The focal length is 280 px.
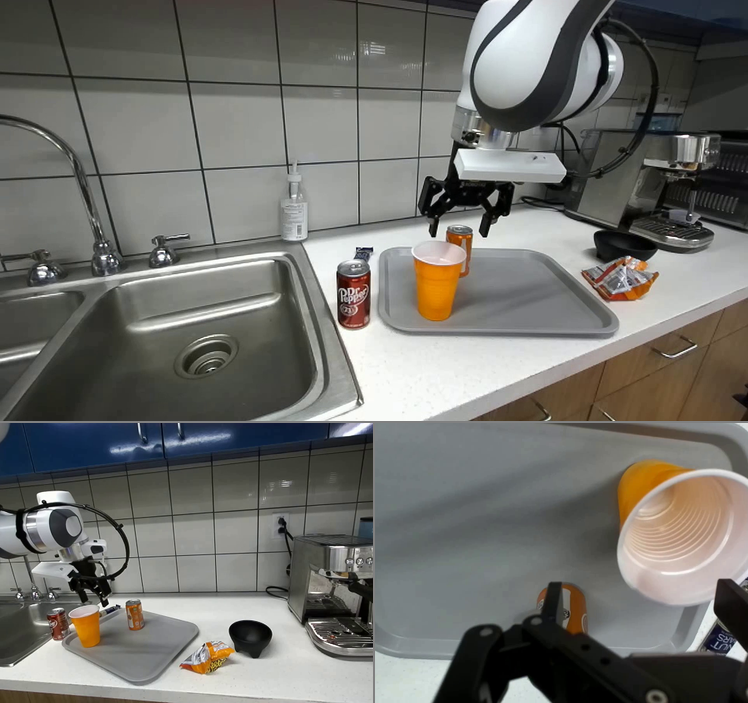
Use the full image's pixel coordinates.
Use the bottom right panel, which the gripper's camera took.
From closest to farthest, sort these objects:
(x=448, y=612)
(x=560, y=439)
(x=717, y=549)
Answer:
(x=717, y=549), (x=560, y=439), (x=448, y=612)

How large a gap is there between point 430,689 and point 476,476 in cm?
33.2

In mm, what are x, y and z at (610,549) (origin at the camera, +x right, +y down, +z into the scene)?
(52, -15, 303)

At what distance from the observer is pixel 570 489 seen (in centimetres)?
27.0

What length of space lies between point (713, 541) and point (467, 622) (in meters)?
0.291

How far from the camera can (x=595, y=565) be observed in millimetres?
313

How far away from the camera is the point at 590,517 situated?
0.284m

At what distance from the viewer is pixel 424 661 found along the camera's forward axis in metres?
0.402

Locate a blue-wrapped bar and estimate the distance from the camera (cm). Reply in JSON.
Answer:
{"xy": [719, 641], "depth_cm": 35.4}

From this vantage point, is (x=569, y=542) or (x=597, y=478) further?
(x=569, y=542)

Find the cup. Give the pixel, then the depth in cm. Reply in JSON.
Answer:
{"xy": [694, 540], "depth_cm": 21.5}

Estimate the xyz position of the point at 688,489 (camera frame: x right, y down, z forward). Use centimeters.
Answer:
(11.0, -6.4, 23.7)

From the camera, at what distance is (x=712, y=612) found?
1.153ft

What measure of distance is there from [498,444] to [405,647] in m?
0.276

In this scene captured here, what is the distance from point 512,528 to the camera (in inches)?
11.55

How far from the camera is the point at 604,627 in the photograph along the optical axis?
14.24 inches

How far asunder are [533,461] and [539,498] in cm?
3.5

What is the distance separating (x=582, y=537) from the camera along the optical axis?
0.296 m

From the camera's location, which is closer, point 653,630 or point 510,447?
point 510,447
